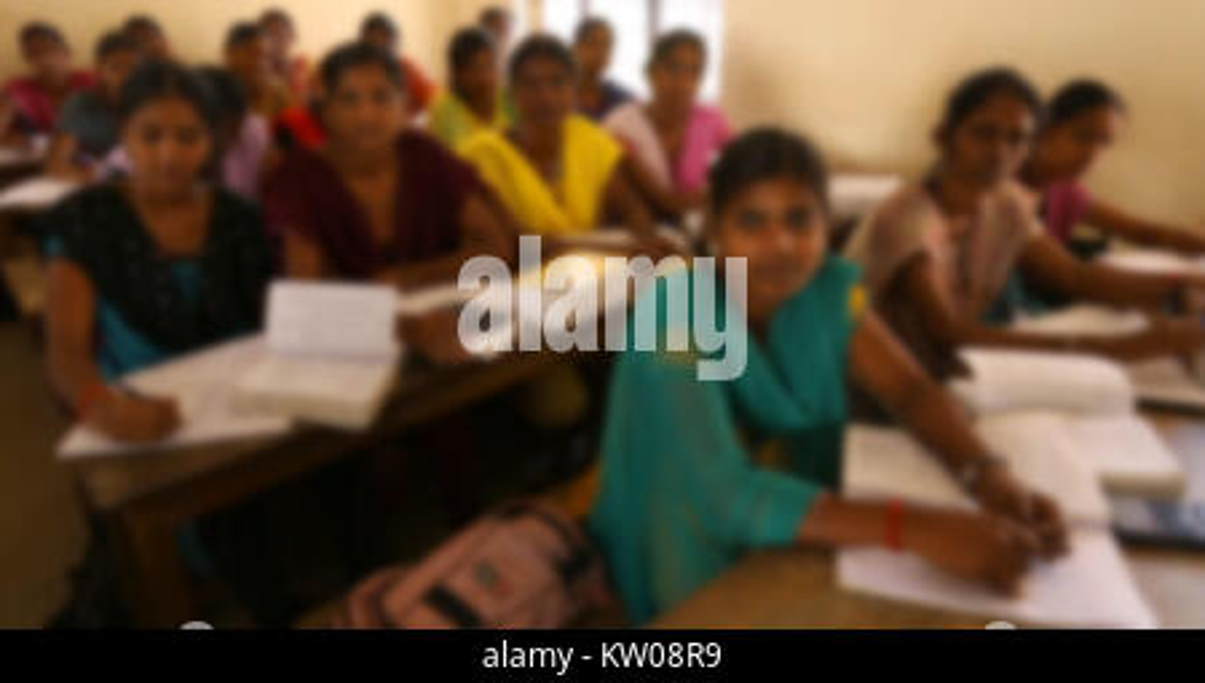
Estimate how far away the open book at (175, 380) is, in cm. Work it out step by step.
Edges: (54, 449), (292, 421)
True size ≈ 35.7 cm
Apparent size = sqrt((292 - 54)^2 + (449 - 421)^2) = 240 px
Focal length ≈ 800 px
Distance = focal length * true size / apparent size = 800 * 35.7 / 240 = 119.0 cm
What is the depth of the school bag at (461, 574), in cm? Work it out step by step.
Edges: (343, 597), (610, 597)
True size ≈ 31.8 cm
Apparent size = 610 - 343 = 267 px
Distance = focal length * true size / apparent size = 800 * 31.8 / 267 = 95.3 cm
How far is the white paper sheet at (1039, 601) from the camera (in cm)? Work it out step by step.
Edges: (835, 579), (1132, 579)
True size ≈ 29.1 cm
Apparent size = 1132 - 835 = 297 px
Distance = focal length * true size / apparent size = 800 * 29.1 / 297 = 78.4 cm
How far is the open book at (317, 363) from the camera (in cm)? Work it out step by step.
Edges: (236, 380), (396, 380)
True size ≈ 24.7 cm
Apparent size = 396 - 236 = 160 px
Distance = focal length * true size / apparent size = 800 * 24.7 / 160 = 123.5 cm
